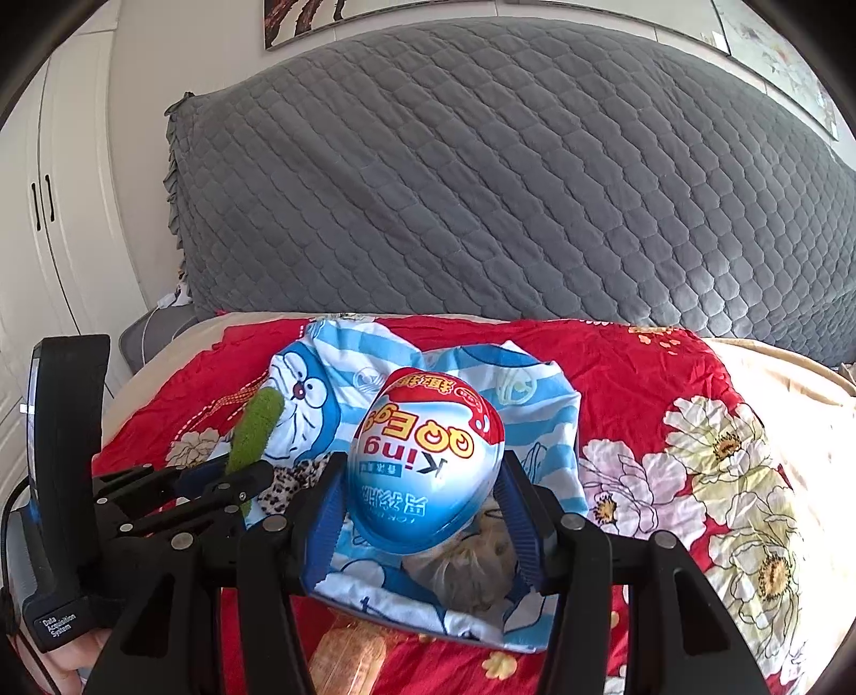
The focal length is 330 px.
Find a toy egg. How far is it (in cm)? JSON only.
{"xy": [429, 442], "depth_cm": 9.0}
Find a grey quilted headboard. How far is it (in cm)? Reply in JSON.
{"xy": [488, 167], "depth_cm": 42.8}
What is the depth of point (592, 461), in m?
0.257
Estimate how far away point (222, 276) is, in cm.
62.4
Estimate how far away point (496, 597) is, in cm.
16.2
